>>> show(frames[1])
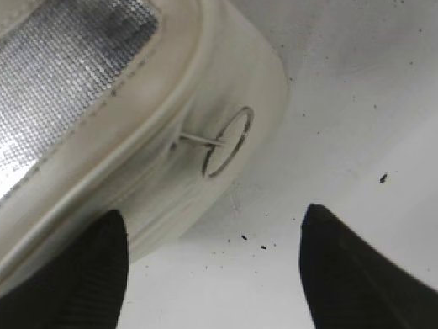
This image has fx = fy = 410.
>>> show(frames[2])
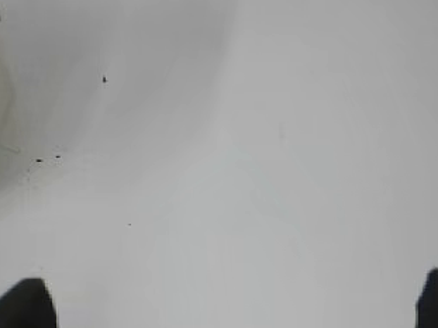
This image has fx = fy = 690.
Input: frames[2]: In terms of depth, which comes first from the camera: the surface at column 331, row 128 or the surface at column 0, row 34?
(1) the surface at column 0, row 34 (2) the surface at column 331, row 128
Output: (2) the surface at column 331, row 128
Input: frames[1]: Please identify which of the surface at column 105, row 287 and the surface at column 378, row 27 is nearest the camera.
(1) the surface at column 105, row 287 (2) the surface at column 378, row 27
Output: (1) the surface at column 105, row 287
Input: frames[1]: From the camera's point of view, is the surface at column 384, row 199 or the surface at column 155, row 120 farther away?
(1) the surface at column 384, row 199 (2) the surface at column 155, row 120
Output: (1) the surface at column 384, row 199
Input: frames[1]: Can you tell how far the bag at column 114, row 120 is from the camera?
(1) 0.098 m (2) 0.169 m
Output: (1) 0.098 m
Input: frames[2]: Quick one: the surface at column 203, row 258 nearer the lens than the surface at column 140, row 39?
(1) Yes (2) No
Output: (1) Yes
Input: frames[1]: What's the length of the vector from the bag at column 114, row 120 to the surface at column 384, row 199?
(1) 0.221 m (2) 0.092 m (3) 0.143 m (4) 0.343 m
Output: (3) 0.143 m
